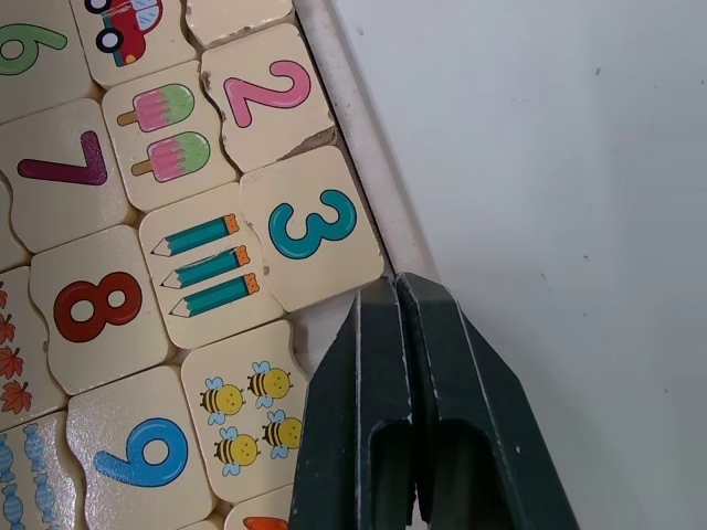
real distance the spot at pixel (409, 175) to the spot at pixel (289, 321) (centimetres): 4.7
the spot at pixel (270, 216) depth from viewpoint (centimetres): 10.3
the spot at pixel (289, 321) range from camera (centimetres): 10.2
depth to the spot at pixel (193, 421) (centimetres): 9.8
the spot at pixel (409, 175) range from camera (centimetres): 10.9
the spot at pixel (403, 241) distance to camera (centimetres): 10.5
